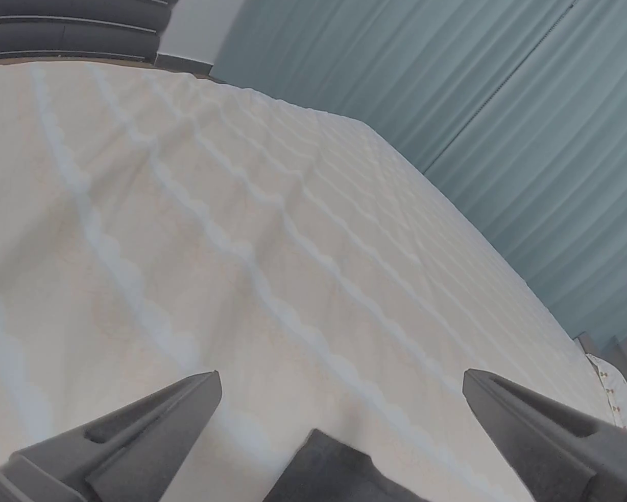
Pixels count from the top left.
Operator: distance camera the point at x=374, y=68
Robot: Somewhere near 115.9 centimetres.
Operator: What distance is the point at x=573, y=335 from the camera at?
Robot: I'd estimate 102.8 centimetres.
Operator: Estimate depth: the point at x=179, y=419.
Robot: Its depth is about 6.9 centimetres.
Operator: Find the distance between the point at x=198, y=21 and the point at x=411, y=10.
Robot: Roughly 131.2 centimetres.
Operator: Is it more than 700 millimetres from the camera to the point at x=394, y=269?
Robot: No.
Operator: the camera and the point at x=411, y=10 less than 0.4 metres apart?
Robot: No.
